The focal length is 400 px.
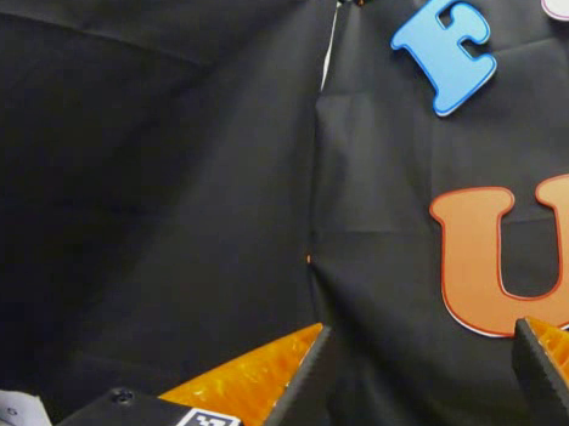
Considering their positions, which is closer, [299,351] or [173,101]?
[299,351]

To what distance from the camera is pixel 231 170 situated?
806mm

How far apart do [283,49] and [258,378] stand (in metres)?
0.97

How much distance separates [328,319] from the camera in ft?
2.68

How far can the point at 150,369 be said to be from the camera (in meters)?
0.63

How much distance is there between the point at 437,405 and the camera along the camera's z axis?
0.64 metres

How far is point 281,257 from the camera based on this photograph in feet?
2.71

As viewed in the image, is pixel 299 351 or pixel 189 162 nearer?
pixel 299 351

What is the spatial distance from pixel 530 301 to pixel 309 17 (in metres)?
1.01

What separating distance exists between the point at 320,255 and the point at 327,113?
15.96 inches

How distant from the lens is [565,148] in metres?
0.55

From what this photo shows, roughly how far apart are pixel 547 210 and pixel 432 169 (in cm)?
27.2

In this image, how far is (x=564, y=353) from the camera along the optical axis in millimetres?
96

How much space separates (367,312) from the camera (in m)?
0.75

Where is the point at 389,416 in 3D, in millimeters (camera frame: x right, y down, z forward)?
(170, 498, 698)

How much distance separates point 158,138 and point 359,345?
24.15 inches

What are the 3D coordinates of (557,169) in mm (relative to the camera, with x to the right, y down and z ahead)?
(479, -79, 555)

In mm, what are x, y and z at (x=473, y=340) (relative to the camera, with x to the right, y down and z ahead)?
(320, 280, 614)

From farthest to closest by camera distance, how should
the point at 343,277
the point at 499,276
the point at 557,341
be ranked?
the point at 343,277
the point at 499,276
the point at 557,341

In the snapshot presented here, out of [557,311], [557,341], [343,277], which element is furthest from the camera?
[343,277]

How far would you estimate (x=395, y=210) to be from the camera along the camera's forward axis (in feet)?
2.58

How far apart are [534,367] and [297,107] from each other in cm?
90.5
